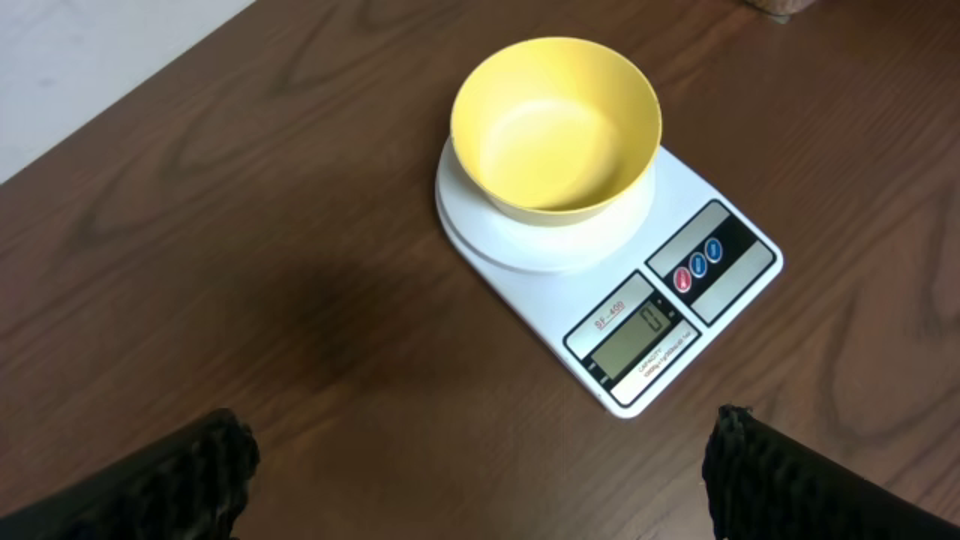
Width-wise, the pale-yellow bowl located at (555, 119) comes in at 12 cm.
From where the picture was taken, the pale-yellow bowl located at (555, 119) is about 32 cm away.
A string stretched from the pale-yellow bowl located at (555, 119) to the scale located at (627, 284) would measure 12 cm.
